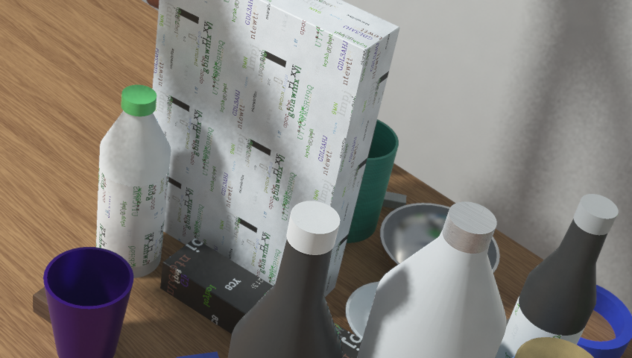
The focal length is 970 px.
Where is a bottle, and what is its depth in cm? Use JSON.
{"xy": [133, 183], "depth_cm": 86.2}
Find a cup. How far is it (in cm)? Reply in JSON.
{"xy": [87, 288], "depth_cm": 85.2}
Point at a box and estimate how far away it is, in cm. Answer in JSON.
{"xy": [266, 118], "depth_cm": 84.2}
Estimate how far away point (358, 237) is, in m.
1.03
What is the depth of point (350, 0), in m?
1.58
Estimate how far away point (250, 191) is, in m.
0.90
